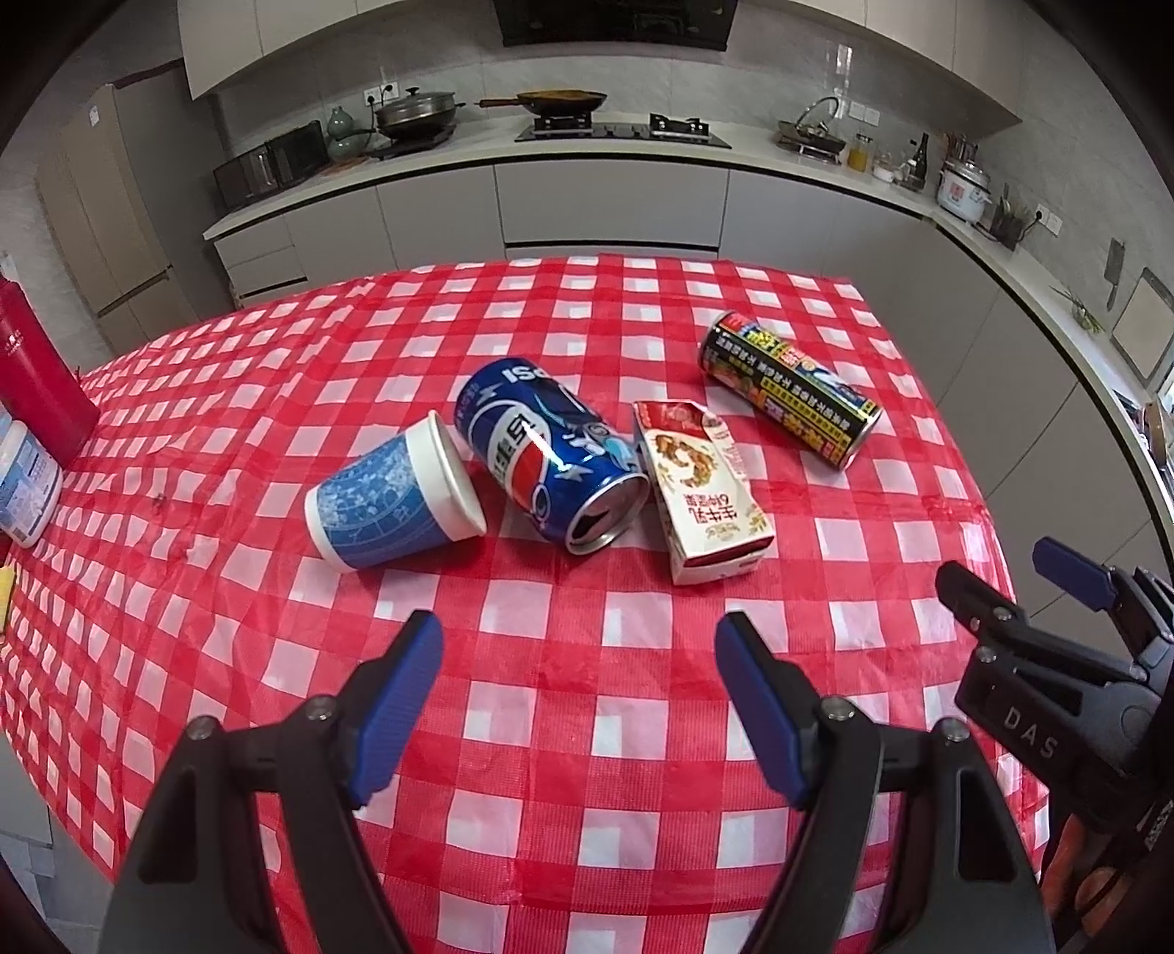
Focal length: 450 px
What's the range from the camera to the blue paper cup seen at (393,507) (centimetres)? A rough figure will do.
20 cm.
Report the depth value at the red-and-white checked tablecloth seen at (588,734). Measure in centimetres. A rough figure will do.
That's 18 cm.
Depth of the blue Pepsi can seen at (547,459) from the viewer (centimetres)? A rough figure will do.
I'd say 20 cm.
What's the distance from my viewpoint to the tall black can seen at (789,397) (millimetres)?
It's about 254 mm away.
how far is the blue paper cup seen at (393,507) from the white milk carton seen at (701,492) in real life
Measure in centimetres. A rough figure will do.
About 15 cm, straight-line.
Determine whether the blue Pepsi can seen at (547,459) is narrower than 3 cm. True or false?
false
